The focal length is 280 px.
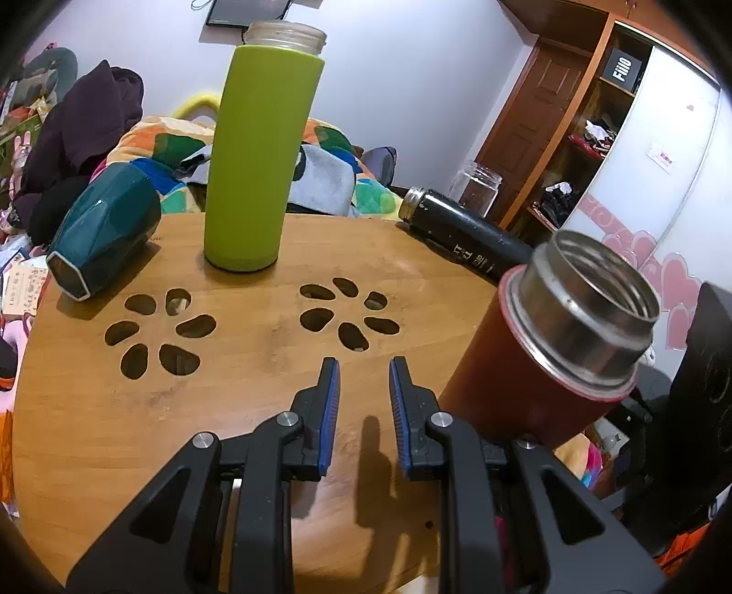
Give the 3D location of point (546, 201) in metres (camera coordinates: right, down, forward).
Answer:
(1.069, -0.558, 1.359)

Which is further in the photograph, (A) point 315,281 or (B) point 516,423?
(A) point 315,281

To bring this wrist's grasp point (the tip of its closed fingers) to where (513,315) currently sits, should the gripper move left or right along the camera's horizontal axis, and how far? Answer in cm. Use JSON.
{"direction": "right", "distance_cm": 4.1}

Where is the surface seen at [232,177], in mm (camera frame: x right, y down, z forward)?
(-86, -76, 156)

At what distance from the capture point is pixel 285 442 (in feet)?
0.234

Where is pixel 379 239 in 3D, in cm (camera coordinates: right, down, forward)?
(1.5, -6.5, 32.3)

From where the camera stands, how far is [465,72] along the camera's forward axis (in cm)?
157.0

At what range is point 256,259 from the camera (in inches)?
7.97

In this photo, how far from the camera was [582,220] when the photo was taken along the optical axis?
107.5 centimetres

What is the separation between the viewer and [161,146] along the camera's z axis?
475mm

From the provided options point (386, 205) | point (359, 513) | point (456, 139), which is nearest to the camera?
point (359, 513)

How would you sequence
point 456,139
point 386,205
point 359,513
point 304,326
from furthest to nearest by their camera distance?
point 456,139
point 386,205
point 304,326
point 359,513

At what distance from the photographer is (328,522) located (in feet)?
0.315

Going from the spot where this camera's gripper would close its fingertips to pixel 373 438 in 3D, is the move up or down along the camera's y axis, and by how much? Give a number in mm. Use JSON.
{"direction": "down", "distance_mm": 43}

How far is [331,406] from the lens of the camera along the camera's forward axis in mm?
90

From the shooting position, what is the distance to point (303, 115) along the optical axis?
153 mm

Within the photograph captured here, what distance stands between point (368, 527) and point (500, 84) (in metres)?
2.818

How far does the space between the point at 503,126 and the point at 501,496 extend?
2.681 meters

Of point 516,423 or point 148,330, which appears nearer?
point 516,423

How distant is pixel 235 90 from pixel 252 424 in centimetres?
18.7

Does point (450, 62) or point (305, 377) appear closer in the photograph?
point (305, 377)

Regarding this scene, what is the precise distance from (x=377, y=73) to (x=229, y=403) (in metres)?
1.959

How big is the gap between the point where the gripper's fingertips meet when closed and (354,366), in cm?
4.5

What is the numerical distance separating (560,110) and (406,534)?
256.6 centimetres

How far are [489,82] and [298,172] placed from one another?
232.3 centimetres

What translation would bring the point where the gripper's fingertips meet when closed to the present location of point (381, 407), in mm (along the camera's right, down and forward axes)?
(9, 31, 25)

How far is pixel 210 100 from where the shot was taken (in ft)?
3.601
